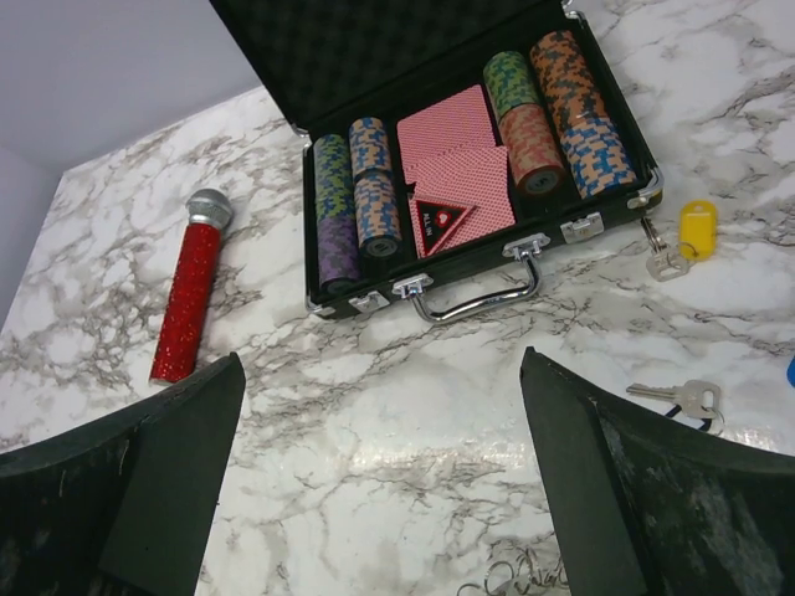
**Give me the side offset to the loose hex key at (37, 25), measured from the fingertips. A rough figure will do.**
Not in the image.

**Does this frame include the yellow-tagged key?**
Yes.

**Where along the depth axis is the silver key at (681, 397), counting from the camera? A rough figure will do.**
310 millimeters.

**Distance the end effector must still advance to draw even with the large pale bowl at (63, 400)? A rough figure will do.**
Not in frame.

